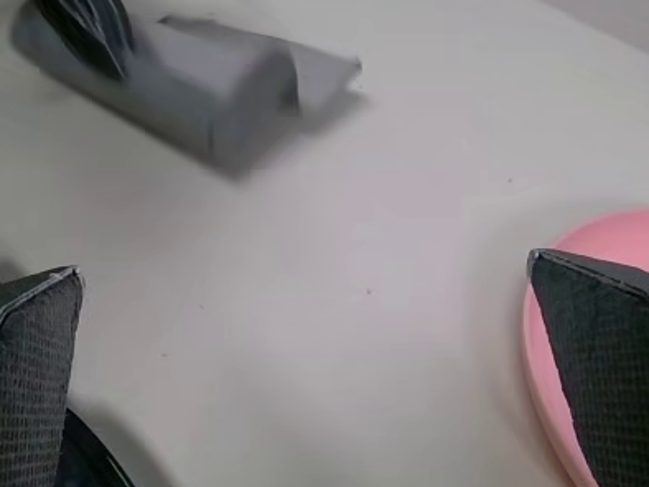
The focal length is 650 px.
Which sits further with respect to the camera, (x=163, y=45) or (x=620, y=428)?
(x=163, y=45)

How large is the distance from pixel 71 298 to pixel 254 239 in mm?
182

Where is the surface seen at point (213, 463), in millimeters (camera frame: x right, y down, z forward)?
(-35, 69, 201)

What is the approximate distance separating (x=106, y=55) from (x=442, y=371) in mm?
189

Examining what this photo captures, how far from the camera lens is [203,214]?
0.922 ft

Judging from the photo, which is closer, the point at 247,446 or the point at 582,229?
the point at 247,446

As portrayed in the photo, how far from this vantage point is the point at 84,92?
33.3cm

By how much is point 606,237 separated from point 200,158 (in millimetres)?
183

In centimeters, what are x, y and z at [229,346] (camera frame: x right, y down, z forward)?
(-3.4, 3.7, 23.3)

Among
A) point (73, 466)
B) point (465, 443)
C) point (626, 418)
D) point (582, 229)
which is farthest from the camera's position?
point (582, 229)

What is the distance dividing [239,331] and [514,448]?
0.102 m

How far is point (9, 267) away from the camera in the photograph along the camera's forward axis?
0.240 meters

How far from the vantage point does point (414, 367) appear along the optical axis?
0.242 meters

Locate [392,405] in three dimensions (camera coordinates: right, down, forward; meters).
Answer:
(0.023, 0.056, 0.228)

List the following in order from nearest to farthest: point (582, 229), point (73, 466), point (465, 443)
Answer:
point (73, 466) < point (465, 443) < point (582, 229)

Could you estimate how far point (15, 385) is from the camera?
7.0 centimetres

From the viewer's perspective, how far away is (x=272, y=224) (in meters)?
0.285

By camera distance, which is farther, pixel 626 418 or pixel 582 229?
pixel 582 229

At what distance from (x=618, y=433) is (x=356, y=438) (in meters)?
0.142

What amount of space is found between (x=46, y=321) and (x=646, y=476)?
2.94 inches

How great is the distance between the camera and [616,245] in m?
0.289

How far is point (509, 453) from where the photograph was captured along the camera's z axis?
8.78 inches

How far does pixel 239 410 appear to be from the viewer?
216mm
